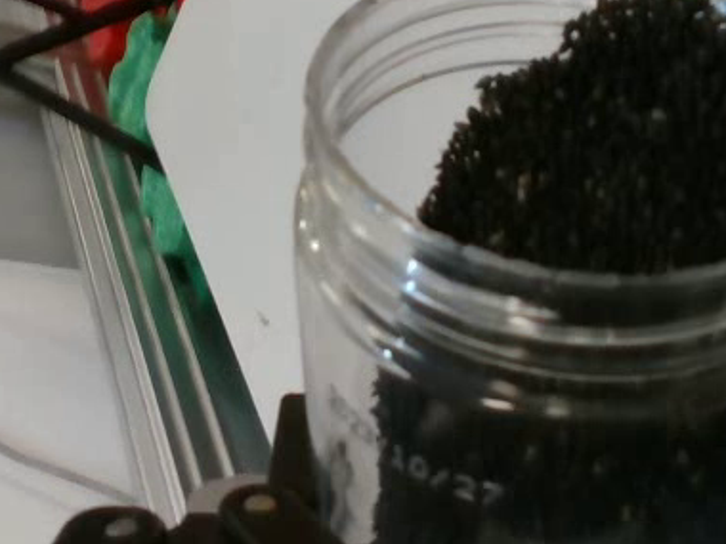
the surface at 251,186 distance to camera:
74.4 cm.
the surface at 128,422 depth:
88.7 cm.
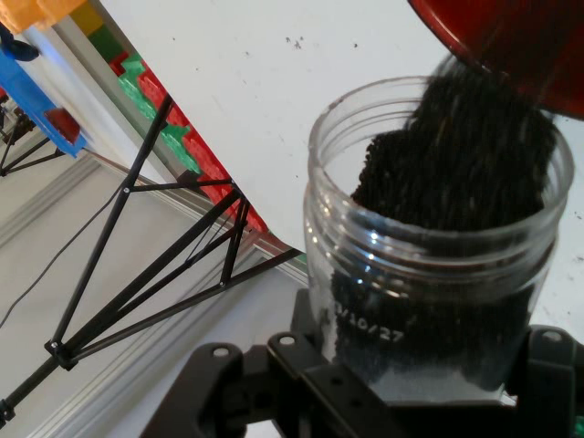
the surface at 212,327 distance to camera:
121.7 cm.
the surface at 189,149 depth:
119.3 cm.
